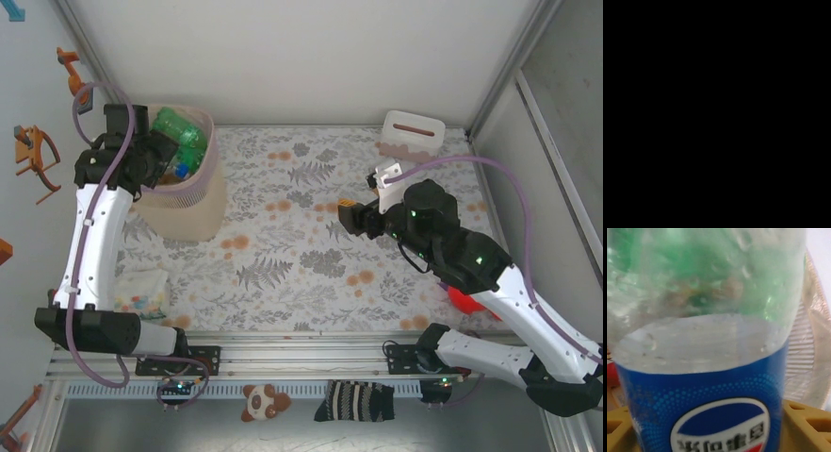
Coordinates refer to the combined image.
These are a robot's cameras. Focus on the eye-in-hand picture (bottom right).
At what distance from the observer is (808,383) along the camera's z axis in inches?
8.03

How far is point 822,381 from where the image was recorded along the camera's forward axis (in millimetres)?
198

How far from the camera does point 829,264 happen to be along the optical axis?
0.433 m

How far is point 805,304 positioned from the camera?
231 millimetres

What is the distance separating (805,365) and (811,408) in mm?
155

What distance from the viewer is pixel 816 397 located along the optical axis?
0.190 metres

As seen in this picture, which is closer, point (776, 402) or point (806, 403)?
point (776, 402)

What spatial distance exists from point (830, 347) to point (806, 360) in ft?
0.093

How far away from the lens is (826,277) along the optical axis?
0.454m

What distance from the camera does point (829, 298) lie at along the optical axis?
0.478 m

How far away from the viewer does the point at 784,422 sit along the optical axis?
77 millimetres

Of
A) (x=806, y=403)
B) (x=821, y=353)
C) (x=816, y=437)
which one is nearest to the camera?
(x=816, y=437)

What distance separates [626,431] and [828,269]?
51.5cm

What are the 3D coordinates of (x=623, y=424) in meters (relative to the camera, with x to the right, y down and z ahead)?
(-0.035, 0.031, 0.066)

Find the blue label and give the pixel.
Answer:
(703, 391)

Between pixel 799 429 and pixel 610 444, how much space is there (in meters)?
0.063

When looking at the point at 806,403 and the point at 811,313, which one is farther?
the point at 811,313

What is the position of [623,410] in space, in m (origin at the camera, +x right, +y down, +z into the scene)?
(-0.041, 0.030, 0.076)
